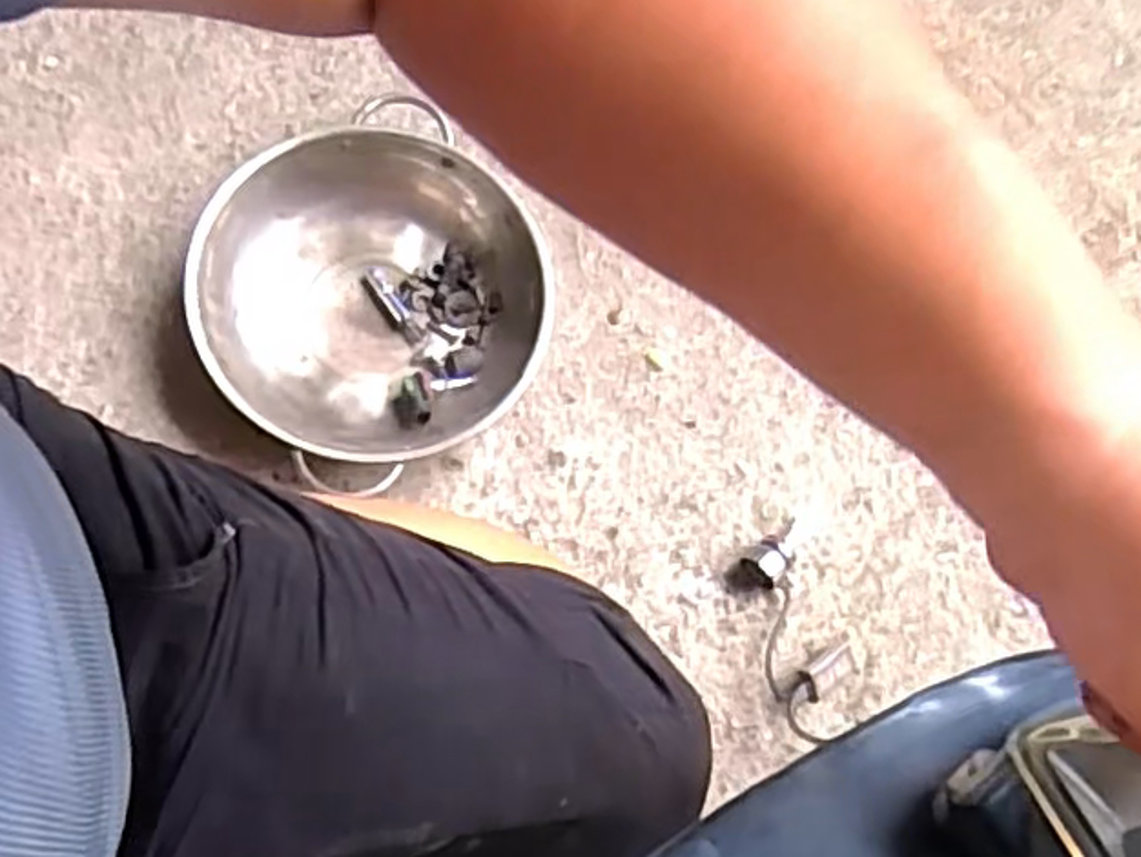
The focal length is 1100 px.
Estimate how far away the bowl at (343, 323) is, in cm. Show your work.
Endpoints: (250, 158), (486, 430)
Actual size ~ 27.9 cm
Apparent size = sqrt((486 - 250)**2 + (430 - 158)**2) = 360 px
Distance = focal length * actual size / apparent size = 1100 * 27.9 / 360 = 85.2 cm
